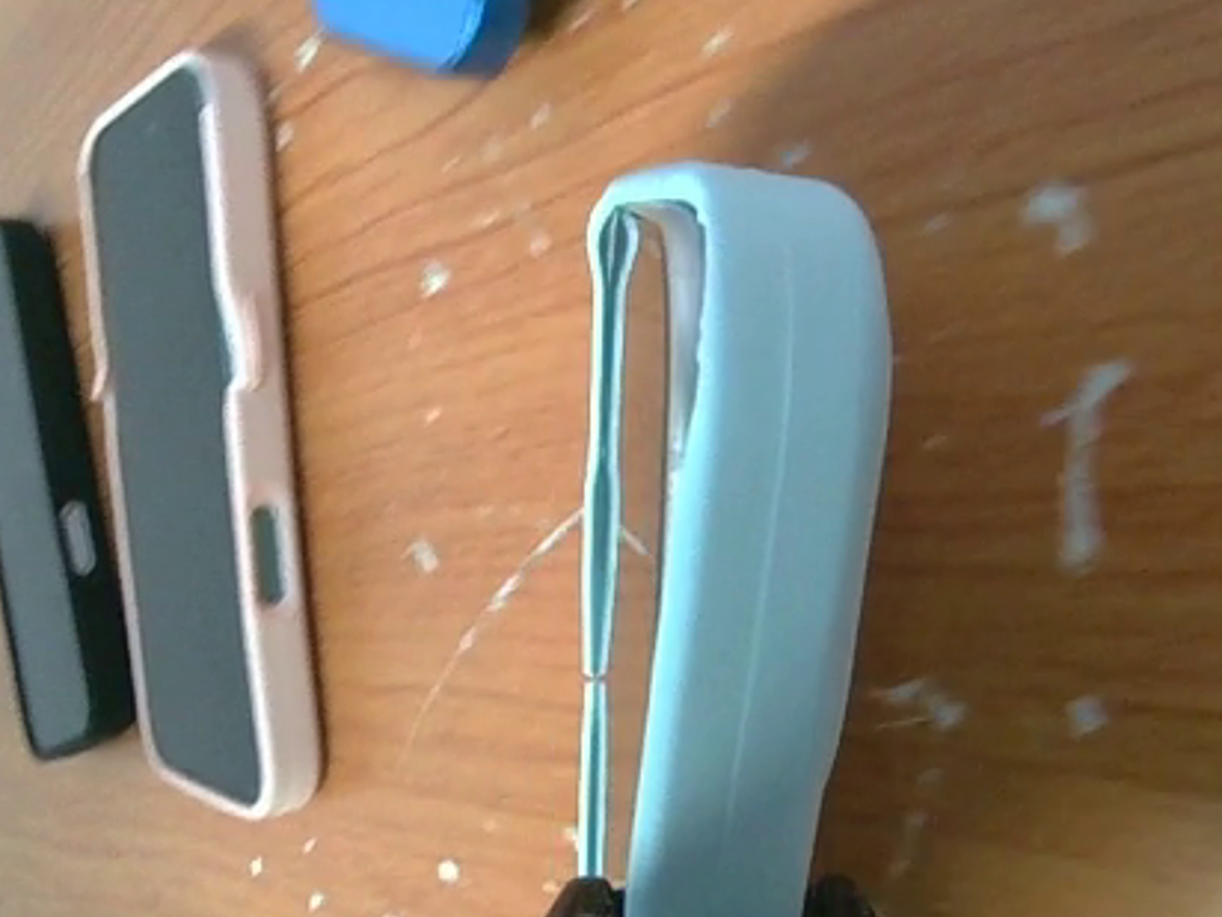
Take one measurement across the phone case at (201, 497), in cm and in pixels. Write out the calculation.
True size ~ 15.1 cm
Edge pixels: (165, 65), (228, 810)
Apparent size = sqrt((228 - 165)**2 + (810 - 65)**2) = 748 px
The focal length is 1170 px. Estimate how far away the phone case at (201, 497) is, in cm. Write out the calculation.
Distance = focal length * true size / apparent size = 1170 * 15.1 / 748 = 23.6 cm
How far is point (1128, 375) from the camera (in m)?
0.11
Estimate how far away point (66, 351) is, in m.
0.32
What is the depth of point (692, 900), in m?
0.07
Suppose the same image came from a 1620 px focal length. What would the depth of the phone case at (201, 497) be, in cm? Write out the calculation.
Distance = focal length * true size / apparent size = 1620 * 15.1 / 748 = 32.7 cm
